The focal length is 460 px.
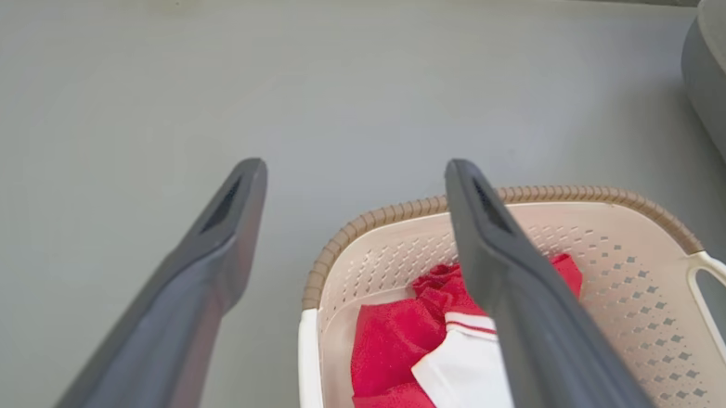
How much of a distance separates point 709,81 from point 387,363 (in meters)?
0.467

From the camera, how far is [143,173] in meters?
0.404

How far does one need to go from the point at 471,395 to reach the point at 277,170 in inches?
9.79

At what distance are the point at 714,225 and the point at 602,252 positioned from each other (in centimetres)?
24.0

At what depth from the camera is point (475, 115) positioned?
51.2cm

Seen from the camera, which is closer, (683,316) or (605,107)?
(683,316)

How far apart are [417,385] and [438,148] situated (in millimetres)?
243

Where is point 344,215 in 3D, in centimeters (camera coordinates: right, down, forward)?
(-1.8, 1.0, 43.0)

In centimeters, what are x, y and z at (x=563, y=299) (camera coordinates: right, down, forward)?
(3.1, 1.5, 7.4)

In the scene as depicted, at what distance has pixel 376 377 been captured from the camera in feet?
1.085

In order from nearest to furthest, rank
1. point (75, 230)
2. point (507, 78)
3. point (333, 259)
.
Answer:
point (333, 259), point (75, 230), point (507, 78)

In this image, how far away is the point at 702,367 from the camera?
322 mm

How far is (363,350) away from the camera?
13.49 inches

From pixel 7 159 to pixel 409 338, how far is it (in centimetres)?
37.7

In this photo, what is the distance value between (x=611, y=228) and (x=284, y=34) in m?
0.380

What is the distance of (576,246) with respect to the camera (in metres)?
0.385

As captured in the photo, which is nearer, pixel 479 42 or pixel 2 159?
pixel 2 159

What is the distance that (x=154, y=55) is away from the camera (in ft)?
1.494

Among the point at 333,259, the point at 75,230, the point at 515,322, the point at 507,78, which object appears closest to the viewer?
the point at 515,322

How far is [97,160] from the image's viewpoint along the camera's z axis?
39.8 centimetres

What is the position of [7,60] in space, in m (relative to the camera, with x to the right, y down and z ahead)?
(-0.357, -0.142, 0.416)

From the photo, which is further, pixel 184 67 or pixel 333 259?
pixel 184 67

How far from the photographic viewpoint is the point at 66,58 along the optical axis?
1.417 feet
